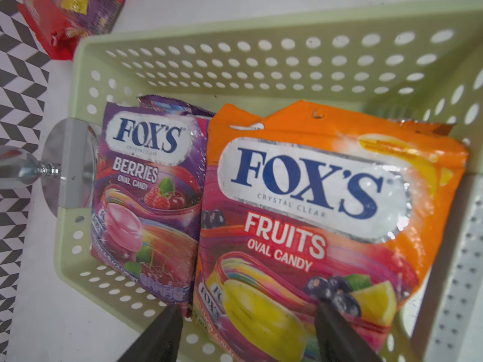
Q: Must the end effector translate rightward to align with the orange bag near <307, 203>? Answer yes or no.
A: Yes
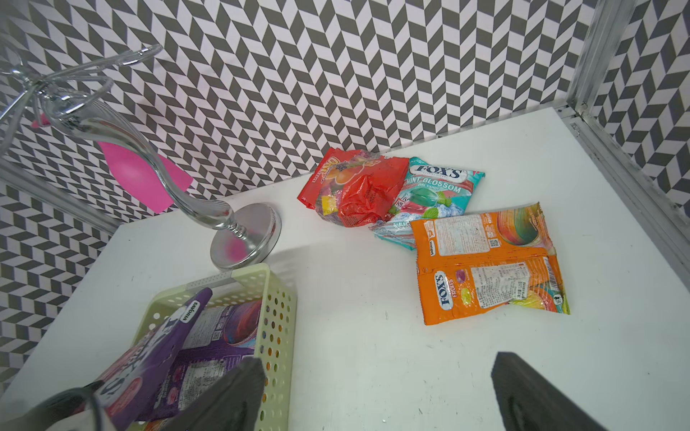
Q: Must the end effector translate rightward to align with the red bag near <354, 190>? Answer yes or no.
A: No
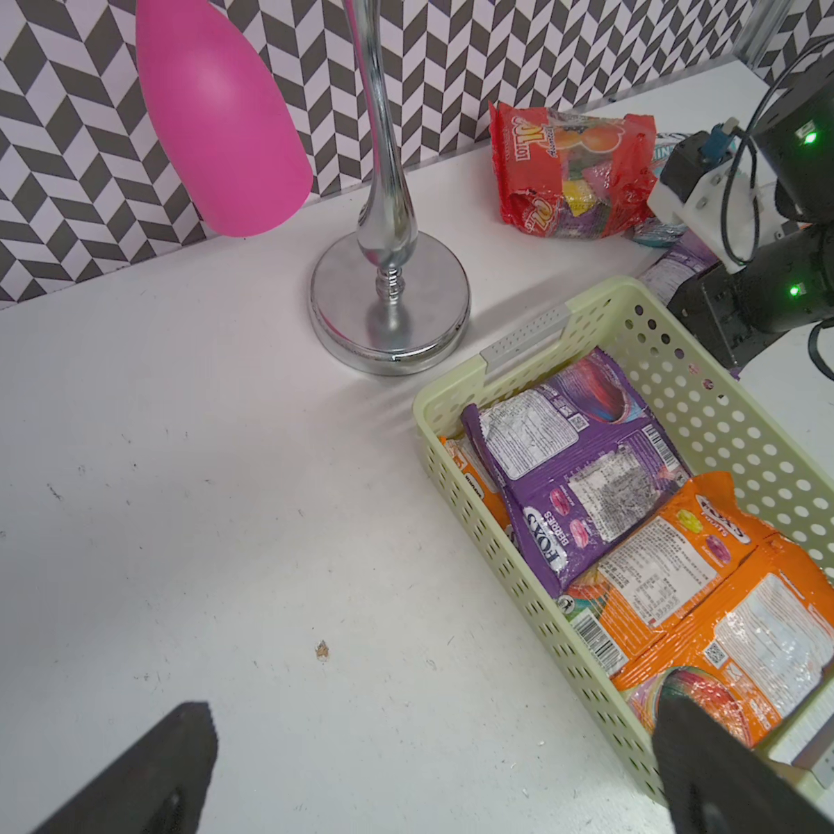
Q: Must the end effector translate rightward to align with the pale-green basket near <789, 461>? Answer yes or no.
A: Yes
